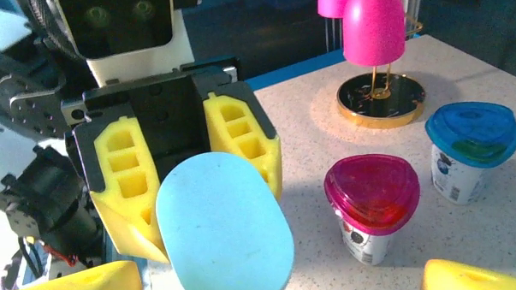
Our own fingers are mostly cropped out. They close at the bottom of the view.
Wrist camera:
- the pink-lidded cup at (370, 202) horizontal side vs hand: right
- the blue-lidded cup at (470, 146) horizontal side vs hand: right
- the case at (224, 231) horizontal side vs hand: left
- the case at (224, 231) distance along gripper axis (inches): 0.9
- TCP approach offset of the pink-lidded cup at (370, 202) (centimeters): 20.6
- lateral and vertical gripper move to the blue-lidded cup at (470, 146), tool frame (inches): right 8.4, down 3.3
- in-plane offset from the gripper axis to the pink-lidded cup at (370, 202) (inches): right 3.6, down 4.6
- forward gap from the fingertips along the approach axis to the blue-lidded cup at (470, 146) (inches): 10.6
